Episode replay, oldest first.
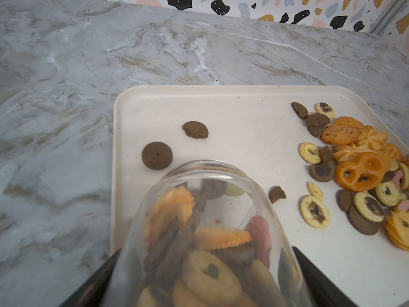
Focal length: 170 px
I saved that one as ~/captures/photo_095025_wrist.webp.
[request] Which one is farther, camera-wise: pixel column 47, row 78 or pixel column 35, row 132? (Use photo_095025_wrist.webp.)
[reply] pixel column 47, row 78
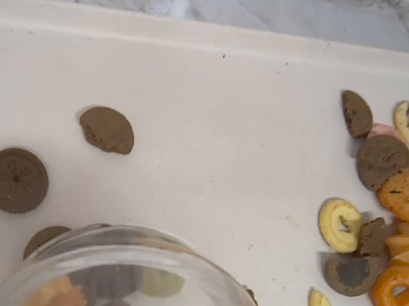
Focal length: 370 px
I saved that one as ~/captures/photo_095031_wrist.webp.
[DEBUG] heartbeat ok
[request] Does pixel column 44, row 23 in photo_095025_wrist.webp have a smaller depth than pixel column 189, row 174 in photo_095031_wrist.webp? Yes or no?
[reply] no
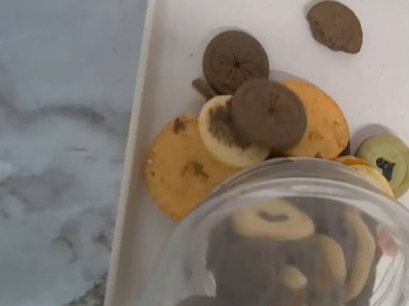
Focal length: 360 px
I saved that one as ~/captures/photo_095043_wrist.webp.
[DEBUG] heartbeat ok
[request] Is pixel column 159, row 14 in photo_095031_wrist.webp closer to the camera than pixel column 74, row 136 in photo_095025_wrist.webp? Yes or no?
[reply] no
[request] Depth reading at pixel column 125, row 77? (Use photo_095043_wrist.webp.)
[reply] 6.7 inches
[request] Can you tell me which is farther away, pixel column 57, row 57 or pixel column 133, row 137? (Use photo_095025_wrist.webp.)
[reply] pixel column 57, row 57
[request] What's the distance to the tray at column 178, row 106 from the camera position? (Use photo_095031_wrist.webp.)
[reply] 8.7 inches
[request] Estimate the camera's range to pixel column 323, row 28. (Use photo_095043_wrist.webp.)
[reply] 6.5 inches
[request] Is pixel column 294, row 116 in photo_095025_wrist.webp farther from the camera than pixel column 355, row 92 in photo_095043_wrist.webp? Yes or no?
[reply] yes
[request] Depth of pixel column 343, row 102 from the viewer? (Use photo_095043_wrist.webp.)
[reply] 6.5 inches
